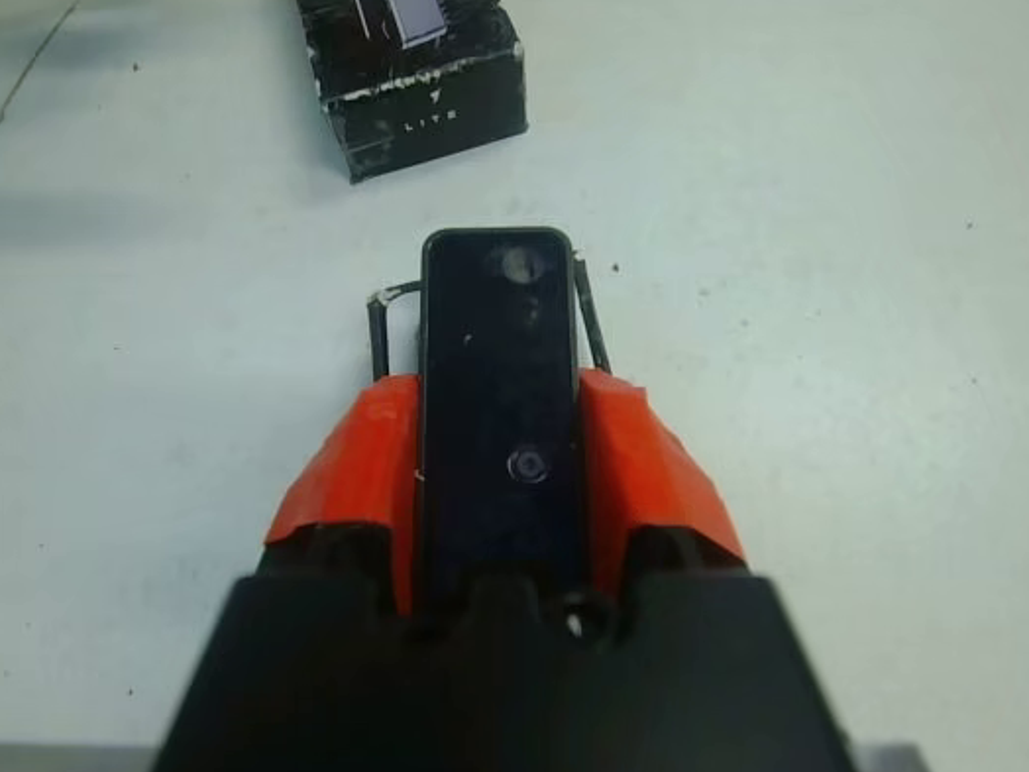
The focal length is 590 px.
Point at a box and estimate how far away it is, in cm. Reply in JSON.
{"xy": [417, 54], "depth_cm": 15.1}
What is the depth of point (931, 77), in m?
0.159
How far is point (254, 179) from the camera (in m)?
0.176
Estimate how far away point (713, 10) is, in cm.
17.6
